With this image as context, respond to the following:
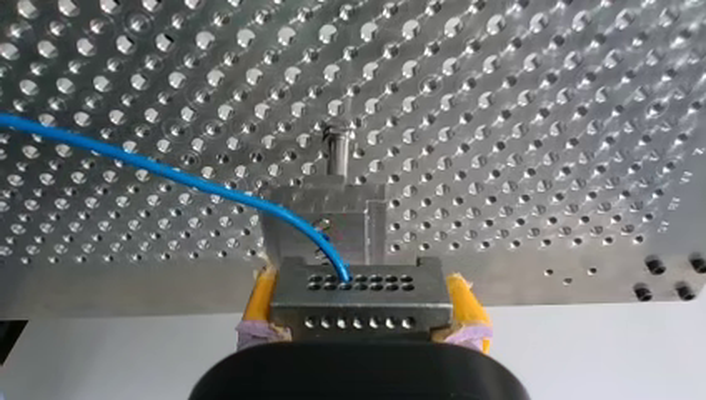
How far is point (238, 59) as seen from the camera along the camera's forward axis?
252 mm

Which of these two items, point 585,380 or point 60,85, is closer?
point 60,85

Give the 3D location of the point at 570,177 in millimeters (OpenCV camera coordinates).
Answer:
(128, -22, 298)

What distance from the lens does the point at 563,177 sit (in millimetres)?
299

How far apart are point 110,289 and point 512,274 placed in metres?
0.29

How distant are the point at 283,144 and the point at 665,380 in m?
0.82

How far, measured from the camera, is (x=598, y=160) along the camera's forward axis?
0.29m

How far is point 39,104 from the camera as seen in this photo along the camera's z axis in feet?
0.89

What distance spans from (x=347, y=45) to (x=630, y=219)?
21.1cm

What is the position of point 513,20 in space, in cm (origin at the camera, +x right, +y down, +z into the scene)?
(7.5, -9.1, 23.7)

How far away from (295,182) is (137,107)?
9.6 centimetres

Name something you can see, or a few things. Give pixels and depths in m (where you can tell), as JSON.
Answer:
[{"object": "blue cable", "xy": [167, 170]}, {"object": "metal connector", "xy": [358, 320], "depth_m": 0.126}, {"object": "metal holder", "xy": [353, 200]}]

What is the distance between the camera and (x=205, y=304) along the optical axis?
385mm

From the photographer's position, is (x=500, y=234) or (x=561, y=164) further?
(x=500, y=234)

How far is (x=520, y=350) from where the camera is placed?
31.98 inches

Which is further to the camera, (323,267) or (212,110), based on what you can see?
(212,110)

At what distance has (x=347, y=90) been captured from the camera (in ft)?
0.87

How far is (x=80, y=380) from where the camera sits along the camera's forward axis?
74.2 centimetres
